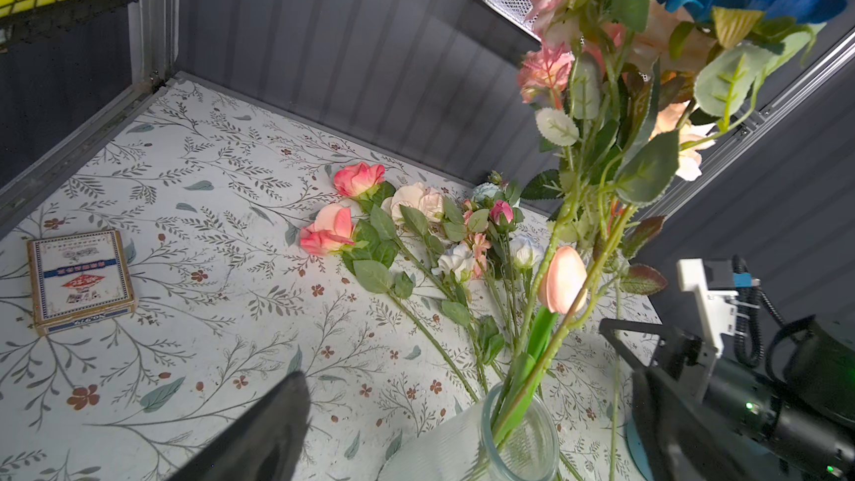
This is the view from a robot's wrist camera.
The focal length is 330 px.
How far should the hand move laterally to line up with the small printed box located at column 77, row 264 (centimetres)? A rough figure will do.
Left 38 centimetres

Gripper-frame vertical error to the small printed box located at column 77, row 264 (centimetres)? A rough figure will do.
Down 11 centimetres

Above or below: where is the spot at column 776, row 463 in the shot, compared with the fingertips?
Below

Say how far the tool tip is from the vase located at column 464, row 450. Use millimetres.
~215 millimetres

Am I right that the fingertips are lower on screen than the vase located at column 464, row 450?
No

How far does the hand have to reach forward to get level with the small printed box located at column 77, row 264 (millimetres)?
~202 millimetres

